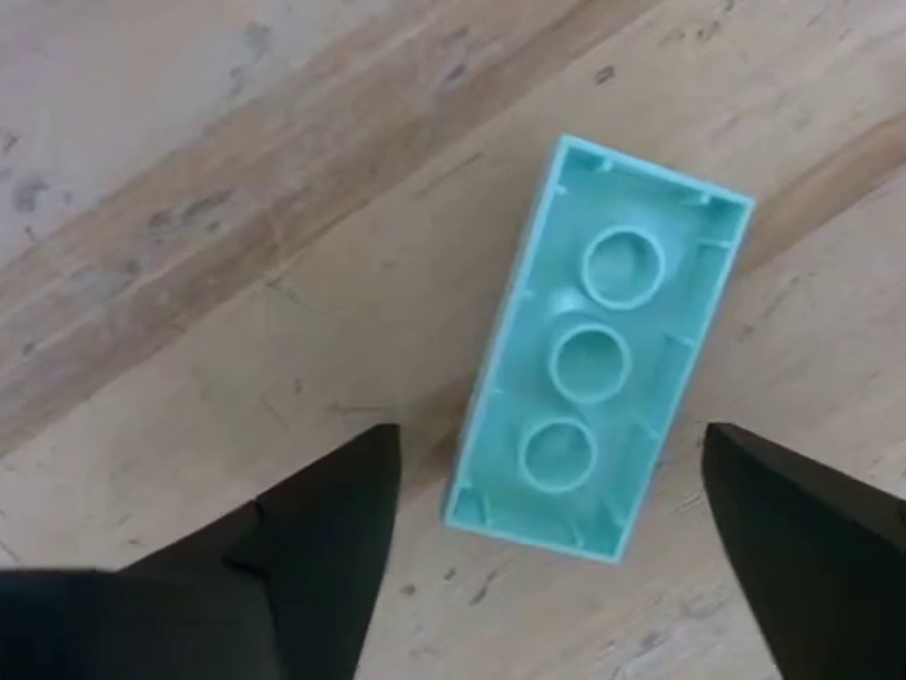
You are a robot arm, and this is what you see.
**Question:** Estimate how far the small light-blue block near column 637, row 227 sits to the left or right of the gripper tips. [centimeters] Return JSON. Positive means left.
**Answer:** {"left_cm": -1.1}

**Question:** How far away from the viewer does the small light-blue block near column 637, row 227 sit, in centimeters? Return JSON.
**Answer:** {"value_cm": 9.2}

